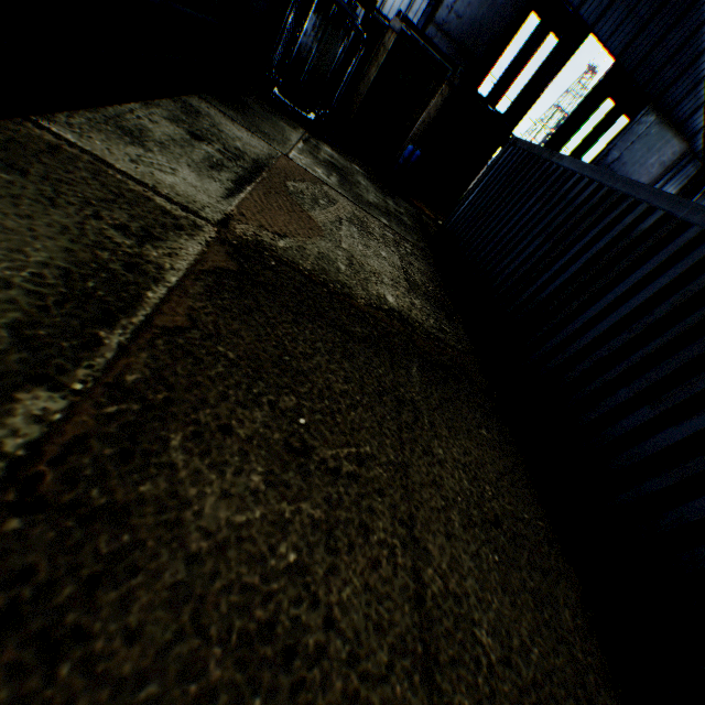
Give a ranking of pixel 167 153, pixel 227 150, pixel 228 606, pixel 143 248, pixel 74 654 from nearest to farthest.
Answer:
1. pixel 74 654
2. pixel 228 606
3. pixel 143 248
4. pixel 167 153
5. pixel 227 150

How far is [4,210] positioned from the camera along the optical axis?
237 centimetres

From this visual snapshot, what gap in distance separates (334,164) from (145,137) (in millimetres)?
5962

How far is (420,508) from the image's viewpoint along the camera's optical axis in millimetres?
2666

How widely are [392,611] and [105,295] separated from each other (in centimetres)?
267

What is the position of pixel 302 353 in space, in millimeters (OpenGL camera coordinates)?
(-446, -5, -3137)

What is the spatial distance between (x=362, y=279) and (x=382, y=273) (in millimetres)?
752

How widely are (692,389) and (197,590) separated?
13.6 ft

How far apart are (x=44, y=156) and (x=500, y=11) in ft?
84.2

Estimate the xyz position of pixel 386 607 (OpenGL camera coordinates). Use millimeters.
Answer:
(190, -1445, -1997)

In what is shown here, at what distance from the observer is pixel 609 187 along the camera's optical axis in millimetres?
5148

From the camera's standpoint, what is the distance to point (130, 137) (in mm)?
4051

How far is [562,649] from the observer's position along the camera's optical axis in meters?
2.51

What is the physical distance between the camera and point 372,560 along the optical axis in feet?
7.06

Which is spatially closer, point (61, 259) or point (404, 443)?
point (61, 259)

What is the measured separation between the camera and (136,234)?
116 inches

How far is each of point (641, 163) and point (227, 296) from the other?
1213 inches

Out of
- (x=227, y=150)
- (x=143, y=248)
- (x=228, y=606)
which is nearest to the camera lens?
(x=228, y=606)

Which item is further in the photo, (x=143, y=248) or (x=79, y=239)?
(x=143, y=248)

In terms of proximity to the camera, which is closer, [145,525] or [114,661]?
[114,661]

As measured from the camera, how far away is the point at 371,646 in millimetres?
1816

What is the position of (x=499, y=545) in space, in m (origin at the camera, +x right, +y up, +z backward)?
(1.20, -1.58, -2.88)

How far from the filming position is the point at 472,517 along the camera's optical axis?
9.61 feet
